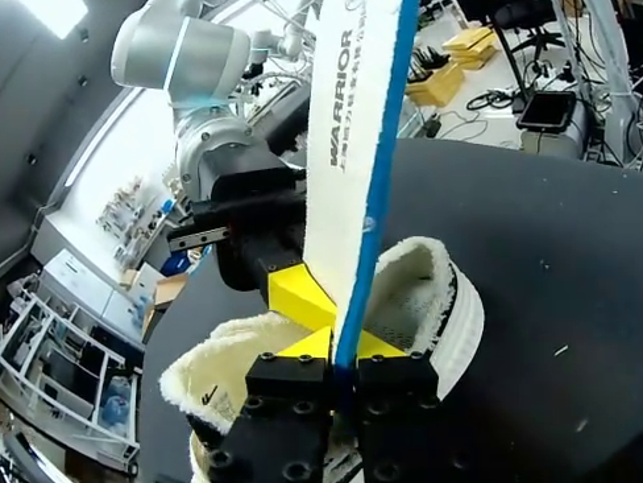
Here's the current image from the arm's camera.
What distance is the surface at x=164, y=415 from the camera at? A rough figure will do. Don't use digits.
Thirteen inches
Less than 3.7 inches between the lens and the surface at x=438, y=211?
No
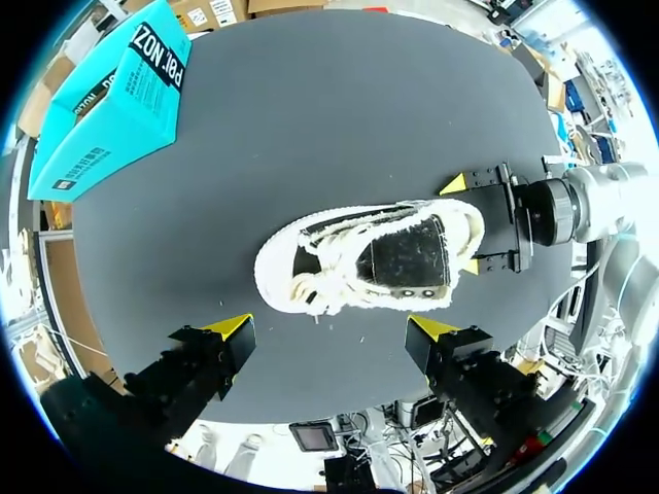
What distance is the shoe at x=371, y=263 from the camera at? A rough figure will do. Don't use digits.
Seven inches
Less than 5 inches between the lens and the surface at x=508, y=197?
No
